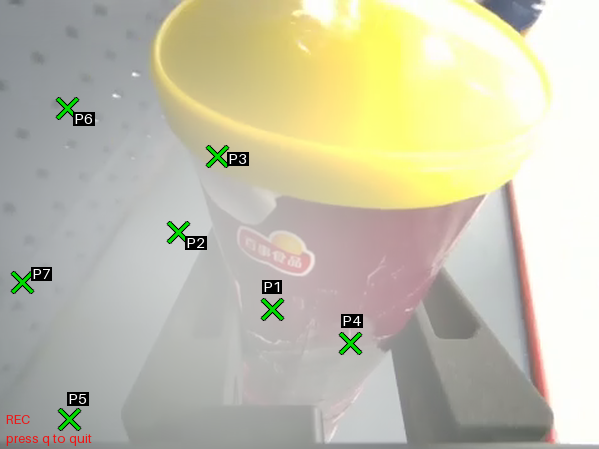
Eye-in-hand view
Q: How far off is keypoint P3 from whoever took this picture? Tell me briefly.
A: Measured from the camera, keypoint P3 is 0.055 m away.
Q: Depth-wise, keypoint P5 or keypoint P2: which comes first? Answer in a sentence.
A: When keypoint P5 and keypoint P2 are compared by distance to the camera, the closer is keypoint P5.
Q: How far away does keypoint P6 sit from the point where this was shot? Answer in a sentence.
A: In camera coordinates, keypoint P6 has a depth of 0.217 m.
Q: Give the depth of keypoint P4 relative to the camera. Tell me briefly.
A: Keypoint P4 is at a depth of 0.082 m.
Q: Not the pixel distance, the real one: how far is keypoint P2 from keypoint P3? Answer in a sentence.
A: The Euclidean distance from keypoint P2 to keypoint P3 measures 0.254 m.
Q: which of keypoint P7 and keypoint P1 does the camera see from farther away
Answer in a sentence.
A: Checking keypoint P7 against keypoint P1, the farther from the camera turns out to be keypoint P7.
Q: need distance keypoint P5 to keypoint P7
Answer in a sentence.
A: The estimated distance from keypoint P7 to keypoint P5 is 0.077 m.
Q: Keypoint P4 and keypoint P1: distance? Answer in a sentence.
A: distance from keypoint P4 to keypoint P1 is roughly 0.018 m
